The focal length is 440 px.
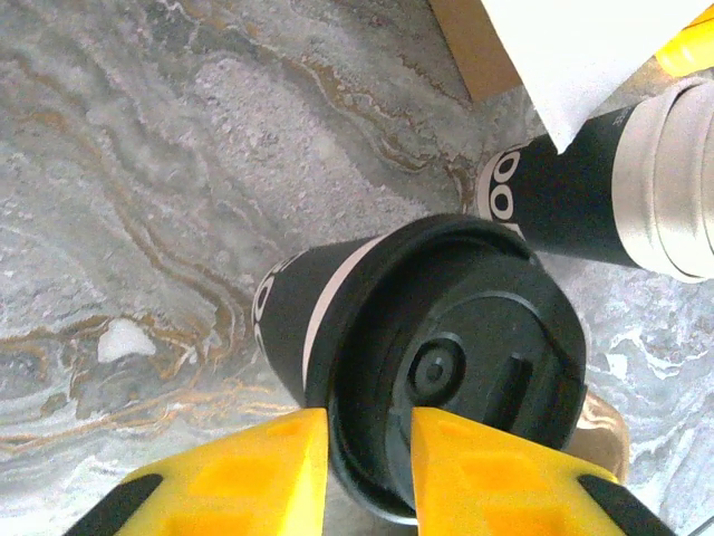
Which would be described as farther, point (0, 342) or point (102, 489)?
point (102, 489)

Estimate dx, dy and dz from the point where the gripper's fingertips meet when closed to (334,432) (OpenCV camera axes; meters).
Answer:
(-0.008, 0.003, 0.009)

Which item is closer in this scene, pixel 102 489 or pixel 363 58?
pixel 102 489

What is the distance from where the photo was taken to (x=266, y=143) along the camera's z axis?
20.6 centimetres

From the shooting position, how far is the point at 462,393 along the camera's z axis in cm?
10.9

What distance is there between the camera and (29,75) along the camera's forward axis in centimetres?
16.1

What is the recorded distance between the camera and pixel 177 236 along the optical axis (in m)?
0.190

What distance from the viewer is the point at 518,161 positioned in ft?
0.795

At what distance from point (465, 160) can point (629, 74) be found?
0.301 feet

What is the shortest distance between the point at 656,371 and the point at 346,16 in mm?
393

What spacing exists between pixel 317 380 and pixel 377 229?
0.479 ft

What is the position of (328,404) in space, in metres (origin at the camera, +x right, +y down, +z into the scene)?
(-0.008, 0.032, 0.102)

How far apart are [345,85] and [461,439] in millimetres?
194

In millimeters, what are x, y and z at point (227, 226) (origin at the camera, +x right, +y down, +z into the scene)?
(-62, -19, 200)

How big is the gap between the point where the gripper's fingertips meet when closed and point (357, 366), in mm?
16

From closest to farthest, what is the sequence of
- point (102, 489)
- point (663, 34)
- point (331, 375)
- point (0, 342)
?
1. point (331, 375)
2. point (0, 342)
3. point (102, 489)
4. point (663, 34)

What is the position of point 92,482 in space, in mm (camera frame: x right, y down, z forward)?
(-113, 89, 181)

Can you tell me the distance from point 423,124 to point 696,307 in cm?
35.7

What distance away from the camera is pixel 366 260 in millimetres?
108

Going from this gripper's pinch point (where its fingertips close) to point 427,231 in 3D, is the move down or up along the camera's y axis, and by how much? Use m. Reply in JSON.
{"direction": "up", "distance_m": 0.044}

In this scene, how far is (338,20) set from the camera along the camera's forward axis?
21.9cm

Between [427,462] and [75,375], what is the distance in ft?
0.545

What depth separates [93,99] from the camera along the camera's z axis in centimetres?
17.1

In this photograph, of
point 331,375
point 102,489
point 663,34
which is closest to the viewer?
point 331,375

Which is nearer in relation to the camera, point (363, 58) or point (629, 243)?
point (629, 243)

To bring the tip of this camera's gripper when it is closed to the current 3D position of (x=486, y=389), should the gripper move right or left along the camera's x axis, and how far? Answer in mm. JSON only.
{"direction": "right", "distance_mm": 31}

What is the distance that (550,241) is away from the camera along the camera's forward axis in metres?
0.233
